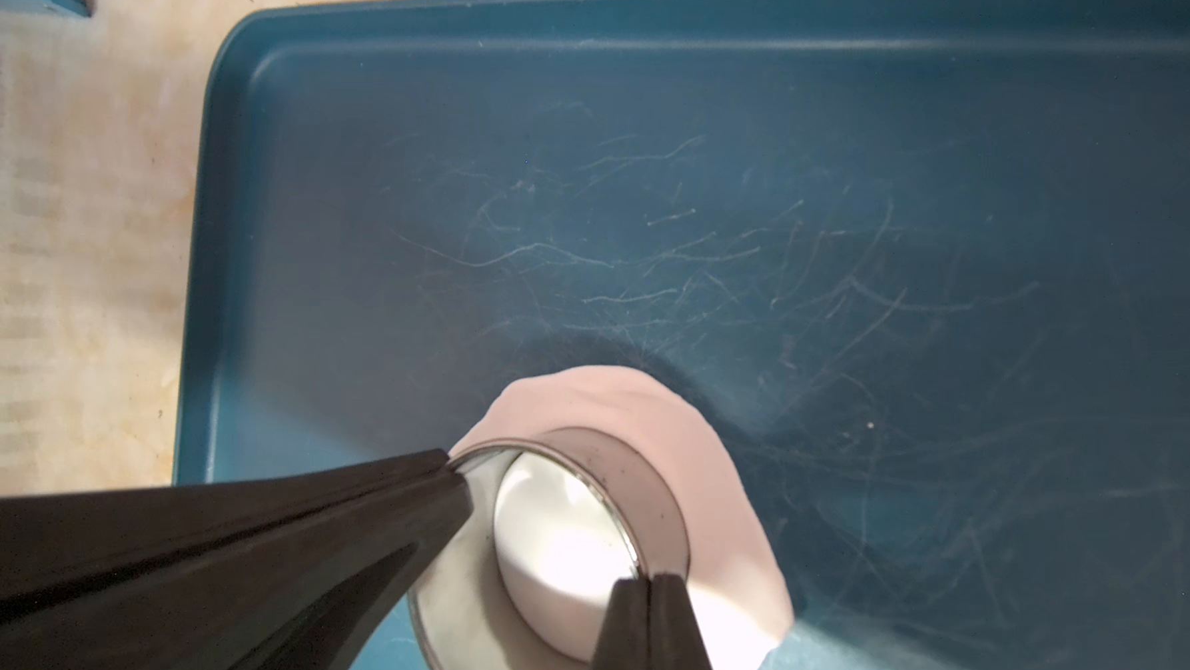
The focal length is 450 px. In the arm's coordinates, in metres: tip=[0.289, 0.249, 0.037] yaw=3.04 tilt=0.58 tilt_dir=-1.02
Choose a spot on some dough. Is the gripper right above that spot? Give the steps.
Dough: at (719, 490)
Going straight down, the gripper lands at: (672, 575)
Gap right in the image ≈ 0.010 m
Gap up in the image ≈ 0.019 m
Image right, in the arm's axes = (cos(yaw), sin(yaw)) = (cos(3.04), sin(3.04)) = (-0.995, 0.101)
Image up, in the arm's axes = (-sin(yaw), cos(yaw)) = (-0.101, -0.995)
Move = gap right · image right + gap up · image up = 0.010 · (-0.995, 0.101) + 0.019 · (-0.101, -0.995) = (-0.012, -0.018) m
New position = tip + move = (0.289, 0.249) + (-0.012, -0.018) = (0.277, 0.231) m
Length of the move = √((-0.012)² + (-0.018)²) = 0.022 m
Lined up (within 0.02 m)? 0.022 ≥ 0.02, so no
